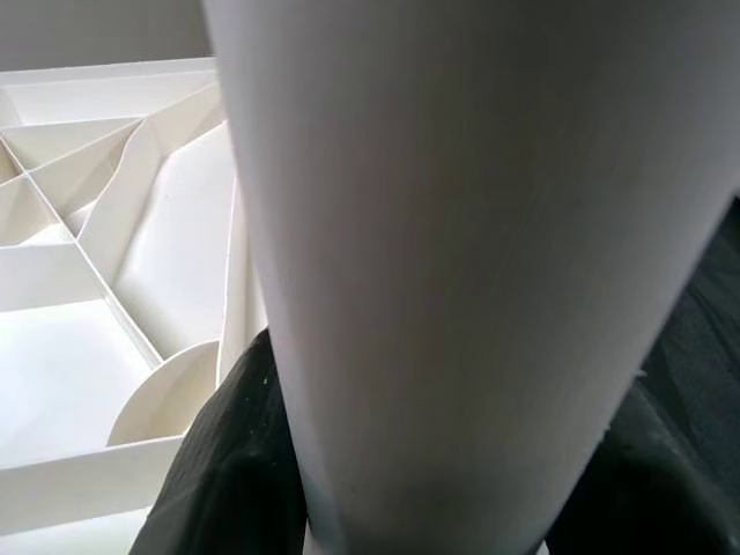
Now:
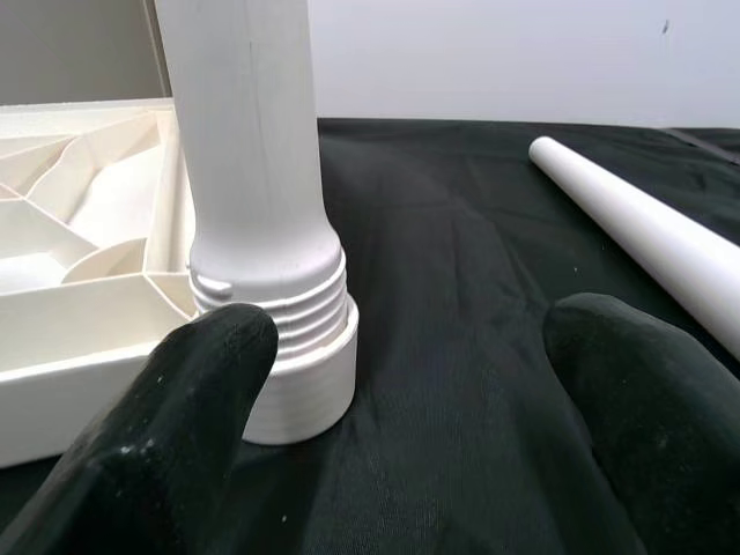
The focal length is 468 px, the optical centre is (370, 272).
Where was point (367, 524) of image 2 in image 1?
out of view
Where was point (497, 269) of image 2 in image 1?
out of view
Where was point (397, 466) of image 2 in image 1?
out of view
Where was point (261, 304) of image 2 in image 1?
out of view
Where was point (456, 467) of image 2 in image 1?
out of view
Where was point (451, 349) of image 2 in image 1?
out of view
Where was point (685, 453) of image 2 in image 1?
on the gripper
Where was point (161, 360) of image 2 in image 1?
on the gripper
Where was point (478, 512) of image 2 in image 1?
out of view
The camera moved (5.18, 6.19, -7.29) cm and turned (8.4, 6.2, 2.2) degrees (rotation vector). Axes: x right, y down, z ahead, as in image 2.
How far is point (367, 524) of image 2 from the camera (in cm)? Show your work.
Same point in image 1: out of view, so can't triangulate
Depth by eye ≈ 11.5 cm
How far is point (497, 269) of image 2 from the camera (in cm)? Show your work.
Same point in image 1: out of view, so can't triangulate
Depth by eye ≈ 23.3 cm
